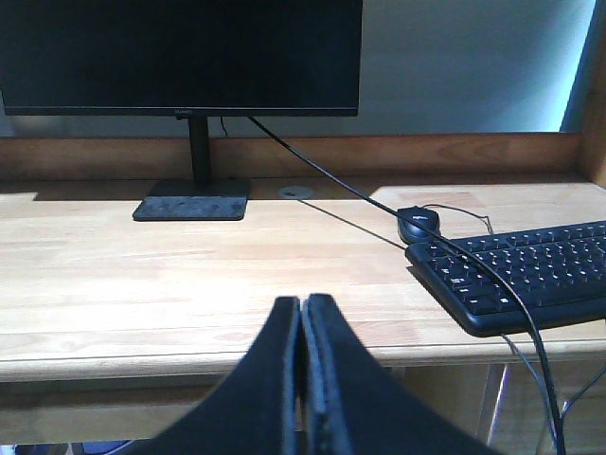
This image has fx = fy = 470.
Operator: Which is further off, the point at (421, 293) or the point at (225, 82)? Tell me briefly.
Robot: The point at (225, 82), by depth.
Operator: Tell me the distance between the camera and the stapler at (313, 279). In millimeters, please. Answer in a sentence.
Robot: No stapler in view, so I can't say.
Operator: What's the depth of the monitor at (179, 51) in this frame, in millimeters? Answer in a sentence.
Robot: The camera is 690 mm from the monitor at (179, 51).
